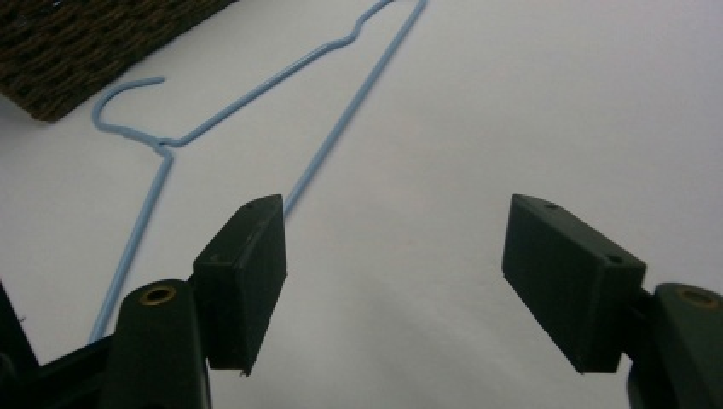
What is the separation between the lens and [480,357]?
0.157 metres

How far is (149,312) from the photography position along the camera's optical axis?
6.3cm

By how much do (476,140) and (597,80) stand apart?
0.084m

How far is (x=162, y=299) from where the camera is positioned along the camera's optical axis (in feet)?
0.221

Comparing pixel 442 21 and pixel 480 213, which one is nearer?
pixel 480 213

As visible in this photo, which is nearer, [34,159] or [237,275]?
[237,275]

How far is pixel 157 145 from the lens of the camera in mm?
251

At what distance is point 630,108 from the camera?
206 mm

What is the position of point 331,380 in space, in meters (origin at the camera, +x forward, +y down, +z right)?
(0.163, 0.078, -0.013)

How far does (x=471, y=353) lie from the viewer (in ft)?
0.520

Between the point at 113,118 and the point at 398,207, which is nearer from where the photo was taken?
the point at 398,207

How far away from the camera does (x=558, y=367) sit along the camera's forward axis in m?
0.151

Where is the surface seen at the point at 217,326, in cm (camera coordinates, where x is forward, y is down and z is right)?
(7.1, 2.3, -2.7)

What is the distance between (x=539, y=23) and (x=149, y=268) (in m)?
0.293

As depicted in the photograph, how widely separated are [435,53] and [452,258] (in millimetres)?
149

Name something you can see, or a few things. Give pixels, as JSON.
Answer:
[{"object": "loose hanger", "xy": [258, 94]}]

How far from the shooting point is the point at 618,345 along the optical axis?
0.226 feet

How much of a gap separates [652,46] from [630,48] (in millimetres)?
12
